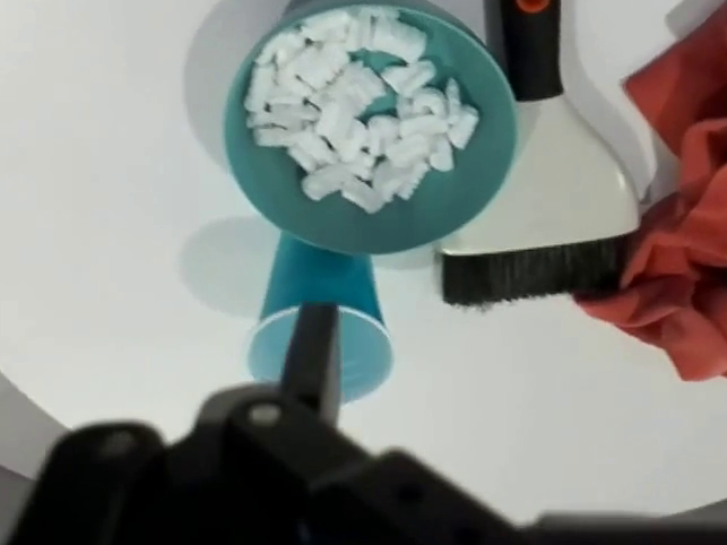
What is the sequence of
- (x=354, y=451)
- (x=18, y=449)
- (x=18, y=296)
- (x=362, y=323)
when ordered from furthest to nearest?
1. (x=18, y=449)
2. (x=18, y=296)
3. (x=362, y=323)
4. (x=354, y=451)

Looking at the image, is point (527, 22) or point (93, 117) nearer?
point (527, 22)

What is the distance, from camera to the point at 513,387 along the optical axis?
725 mm

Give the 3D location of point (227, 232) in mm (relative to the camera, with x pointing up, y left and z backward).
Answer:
(29, 98, -605)

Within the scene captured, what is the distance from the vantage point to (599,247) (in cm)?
59.2

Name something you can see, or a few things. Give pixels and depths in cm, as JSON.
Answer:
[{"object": "bowl", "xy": [374, 225], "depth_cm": 54.1}, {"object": "brush", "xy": [551, 182], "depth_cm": 54.5}, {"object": "blue cup", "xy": [318, 277], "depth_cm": 52.5}, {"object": "round white table", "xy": [46, 89], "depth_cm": 52.4}]

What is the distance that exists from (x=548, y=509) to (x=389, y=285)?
361mm

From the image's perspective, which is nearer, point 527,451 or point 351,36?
point 351,36

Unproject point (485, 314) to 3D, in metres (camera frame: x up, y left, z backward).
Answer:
(-0.034, -0.098, -0.663)

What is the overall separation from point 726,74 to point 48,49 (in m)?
0.412

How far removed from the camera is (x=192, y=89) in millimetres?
526

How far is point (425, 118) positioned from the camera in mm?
515

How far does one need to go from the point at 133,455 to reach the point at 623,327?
58.4cm

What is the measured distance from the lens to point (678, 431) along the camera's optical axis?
0.772 meters

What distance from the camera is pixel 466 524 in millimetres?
87

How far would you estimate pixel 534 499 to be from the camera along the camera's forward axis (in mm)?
844

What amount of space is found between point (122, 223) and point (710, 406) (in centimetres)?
53.3

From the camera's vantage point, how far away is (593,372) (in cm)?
71.2
